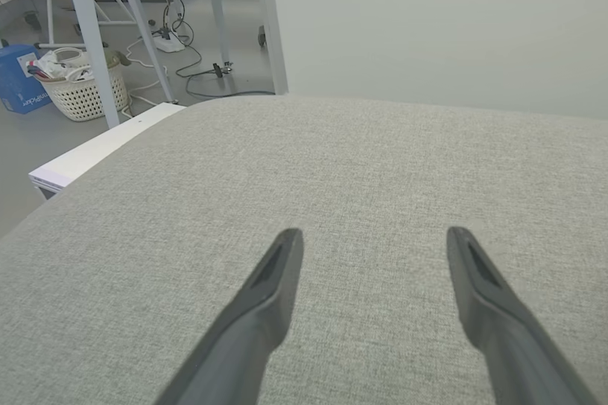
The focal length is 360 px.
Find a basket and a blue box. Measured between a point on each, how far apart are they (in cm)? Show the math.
Basket: at (73, 94), depth: about 110.8 cm
Blue box: at (23, 95), depth: about 121.3 cm
Difference in the image plane: about 27.4 cm
Depth difference = 121.3 - 110.8 = 10.5 cm
Straight-line distance = sqrt(difference in the image plane^2 + depth difference^2) = sqrt(27.4^2 + 10.5^2) = 29.3 cm
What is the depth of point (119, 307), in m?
0.19
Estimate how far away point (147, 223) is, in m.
0.24
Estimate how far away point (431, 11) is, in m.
0.54
